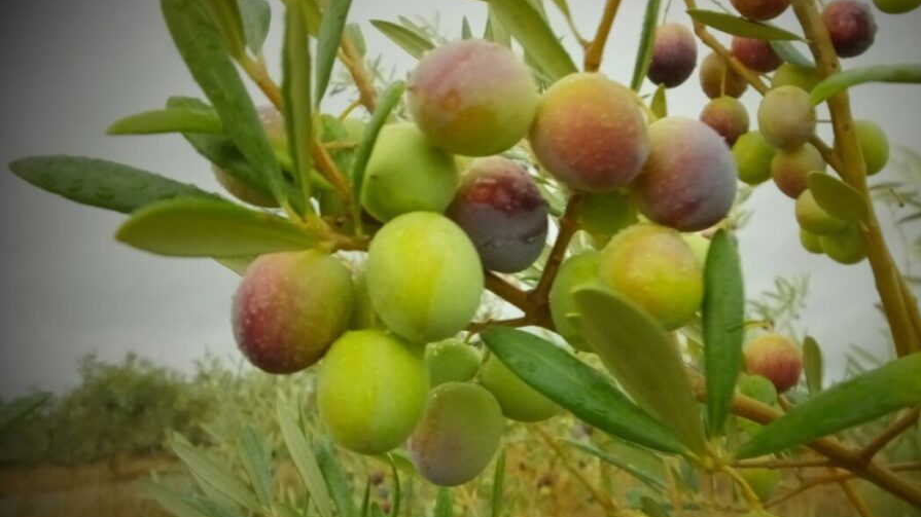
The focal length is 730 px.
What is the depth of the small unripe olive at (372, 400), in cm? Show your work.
Opposite edges: (372, 329), (372, 455)
Real size ≈ 2.1 cm
Size in pixels = 455 - 329 = 126 px
Depth = focal length * real size / size in pixels = 730 * 2.1 / 126 = 12.2 cm
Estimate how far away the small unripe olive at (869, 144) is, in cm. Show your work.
Opposite edges: (860, 119), (876, 174)
Real size ≈ 2.0 cm
Size in pixels = sqrt((876 - 860)^2 + (174 - 119)^2) = 57 px
Depth = focal length * real size / size in pixels = 730 * 2.0 / 57 = 25.6 cm
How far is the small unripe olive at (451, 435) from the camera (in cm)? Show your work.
Opposite edges: (457, 382), (457, 486)
Real size ≈ 2.3 cm
Size in pixels = 486 - 382 = 104 px
Depth = focal length * real size / size in pixels = 730 * 2.3 / 104 = 16.1 cm
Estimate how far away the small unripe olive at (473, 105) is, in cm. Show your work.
Opposite edges: (407, 97), (538, 97)
Real size ≈ 2.3 cm
Size in pixels = 538 - 407 = 131 px
Depth = focal length * real size / size in pixels = 730 * 2.3 / 131 = 12.8 cm
